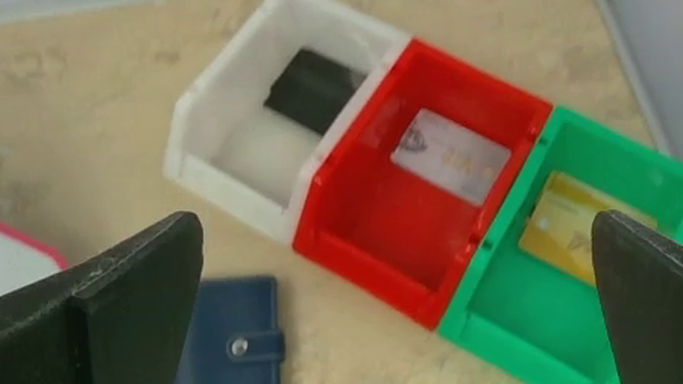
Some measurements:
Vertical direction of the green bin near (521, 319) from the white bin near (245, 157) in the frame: down
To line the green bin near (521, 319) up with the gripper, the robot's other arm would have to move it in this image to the left.
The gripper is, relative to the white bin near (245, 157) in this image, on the right.
